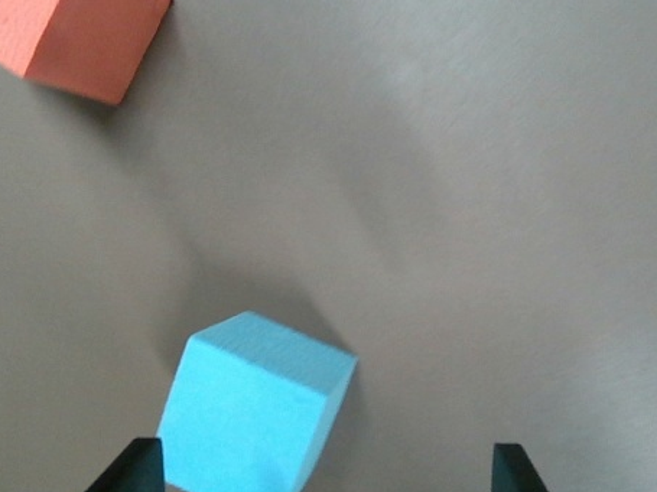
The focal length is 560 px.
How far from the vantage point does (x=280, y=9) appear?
257 mm

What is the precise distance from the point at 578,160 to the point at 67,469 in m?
0.30

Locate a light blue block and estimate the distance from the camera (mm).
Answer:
(251, 416), 215 mm

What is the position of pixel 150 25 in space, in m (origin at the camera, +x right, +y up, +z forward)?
(-0.082, 0.102, 0.266)

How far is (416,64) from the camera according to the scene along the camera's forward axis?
24.6 cm

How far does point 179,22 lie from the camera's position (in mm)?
269

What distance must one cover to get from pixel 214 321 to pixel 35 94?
0.474 ft

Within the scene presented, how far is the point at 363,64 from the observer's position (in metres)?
0.25

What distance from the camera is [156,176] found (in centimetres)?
27.9

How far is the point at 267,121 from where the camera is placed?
26.4 cm

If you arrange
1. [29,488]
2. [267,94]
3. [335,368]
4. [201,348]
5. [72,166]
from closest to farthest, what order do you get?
[201,348], [335,368], [267,94], [72,166], [29,488]

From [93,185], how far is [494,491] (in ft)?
0.77

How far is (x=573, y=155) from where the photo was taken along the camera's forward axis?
23.4 cm

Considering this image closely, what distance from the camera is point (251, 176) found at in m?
0.27

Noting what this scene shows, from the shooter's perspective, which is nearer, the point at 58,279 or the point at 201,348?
the point at 201,348

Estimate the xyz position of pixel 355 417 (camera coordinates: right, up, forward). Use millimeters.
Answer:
(13, -83, 267)

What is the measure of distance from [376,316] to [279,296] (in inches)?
1.87

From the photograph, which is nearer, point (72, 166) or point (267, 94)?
point (267, 94)
